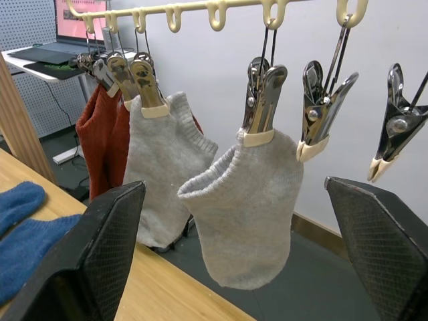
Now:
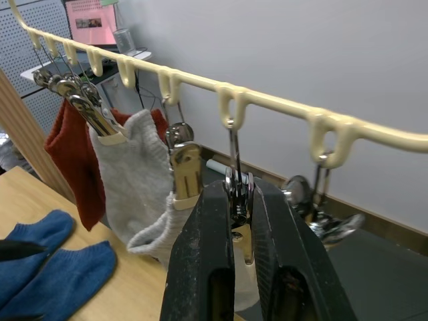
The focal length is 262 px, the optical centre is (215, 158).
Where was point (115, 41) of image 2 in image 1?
[102, 37]
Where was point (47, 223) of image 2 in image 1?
[16, 193]
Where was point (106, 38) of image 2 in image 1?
[93, 33]
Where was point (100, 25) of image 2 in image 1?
hidden
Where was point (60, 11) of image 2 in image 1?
[47, 0]
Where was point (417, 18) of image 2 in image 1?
[380, 54]
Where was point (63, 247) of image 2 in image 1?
[33, 217]
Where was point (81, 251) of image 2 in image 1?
[52, 221]
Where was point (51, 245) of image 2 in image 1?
[18, 214]
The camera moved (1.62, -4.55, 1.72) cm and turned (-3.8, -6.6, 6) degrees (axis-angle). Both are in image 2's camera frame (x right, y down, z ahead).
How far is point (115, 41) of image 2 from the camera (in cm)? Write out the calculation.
Match in image 1: (102, 37)
Lens distortion: small
With the camera's turn undone = (102, 37) rotated by (3.8, 6.6, -6) degrees = (121, 32)
Parallax in y = 32 - 41 = -9 px, too small to triangulate
Depth ≈ 110.0 cm
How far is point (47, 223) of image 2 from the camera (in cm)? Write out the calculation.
Match in image 1: (16, 193)
Lens distortion: small
With the camera's turn undone = (16, 193) rotated by (3.8, 6.6, -6) degrees = (65, 191)
Parallax in y = 191 - 223 = -32 px
Pixels from centre = 191 - 158 = 33 px
Depth = (focal length * move down - pixels from centre * move ahead) / parallax = (262 * (-4.55) - 33 * 1.72) / (-32) = (-1192.1 - 56.76) / (-32) = -1248.86 / (-32) = 39.0 cm
